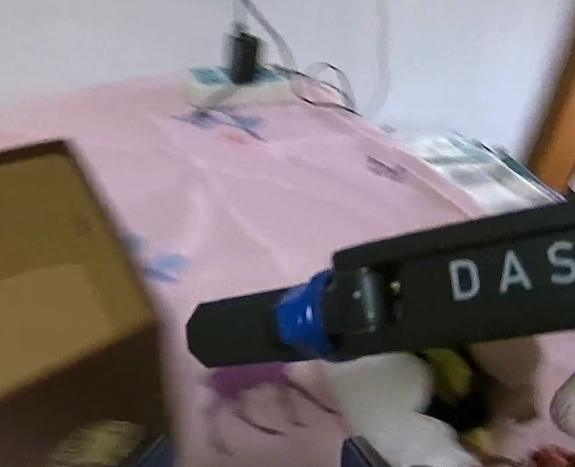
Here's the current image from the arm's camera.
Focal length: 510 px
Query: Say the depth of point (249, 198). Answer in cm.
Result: 47.9 cm
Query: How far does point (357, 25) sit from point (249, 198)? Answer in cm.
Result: 53.7 cm
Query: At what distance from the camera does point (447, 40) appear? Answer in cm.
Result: 98.6 cm
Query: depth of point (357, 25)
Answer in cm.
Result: 85.3 cm
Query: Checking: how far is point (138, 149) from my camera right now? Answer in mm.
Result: 534 mm
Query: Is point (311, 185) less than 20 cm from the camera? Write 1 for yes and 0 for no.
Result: 0
